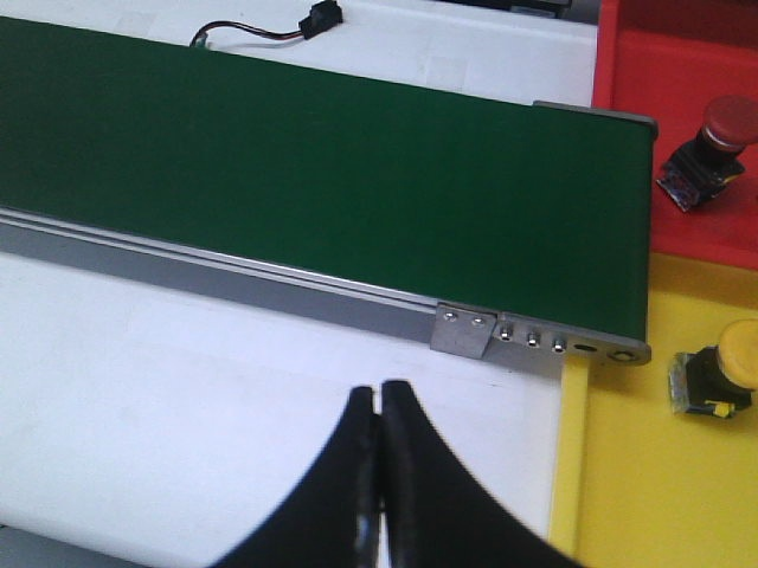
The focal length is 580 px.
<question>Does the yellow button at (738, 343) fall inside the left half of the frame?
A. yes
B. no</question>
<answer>B.</answer>
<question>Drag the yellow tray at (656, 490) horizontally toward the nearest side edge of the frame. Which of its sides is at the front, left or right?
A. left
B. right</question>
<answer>B.</answer>
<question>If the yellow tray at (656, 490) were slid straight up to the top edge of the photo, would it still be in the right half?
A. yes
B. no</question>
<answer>A.</answer>
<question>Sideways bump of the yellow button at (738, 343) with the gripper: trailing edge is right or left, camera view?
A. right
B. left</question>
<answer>B.</answer>
